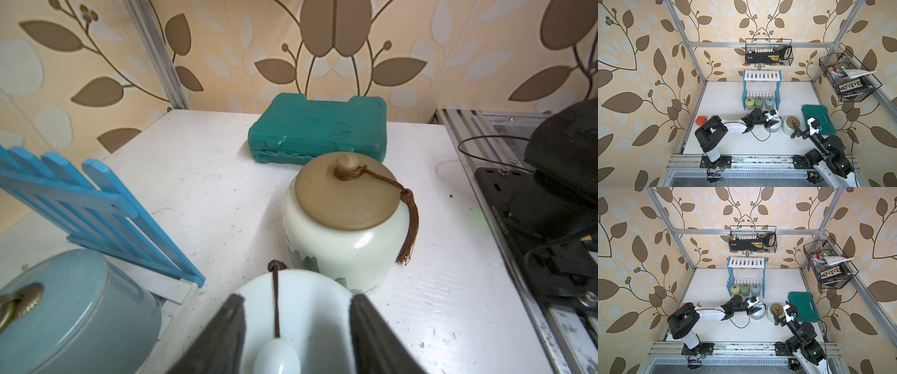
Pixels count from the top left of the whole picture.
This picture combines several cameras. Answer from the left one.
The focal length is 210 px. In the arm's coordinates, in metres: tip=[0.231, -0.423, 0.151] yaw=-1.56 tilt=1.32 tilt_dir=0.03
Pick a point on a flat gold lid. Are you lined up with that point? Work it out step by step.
Flat gold lid: at (342, 203)
Spot straight below the gripper: (301, 320)
Gap right in the picture ≈ 0.036 m
Gap up in the picture ≈ 0.086 m
Picture right, in the arm's axes = (cos(yaw), sin(yaw)) = (cos(-1.56), sin(-1.56)) = (0.011, -1.000)
Picture up, in the arm's axes = (-sin(yaw), cos(yaw)) = (1.000, 0.011)
Move = gap right × picture right + gap up × picture up = 0.036 × (0.011, -1.000) + 0.086 × (1.000, 0.011) = (0.086, -0.035) m
Target = tip + move = (0.231, -0.423) + (0.086, -0.035) = (0.317, -0.458) m
Length of the move = √(0.086² + (-0.035)²) = 0.093 m
Lined up (within 0.02 m)? 0.093 ≥ 0.02, so no
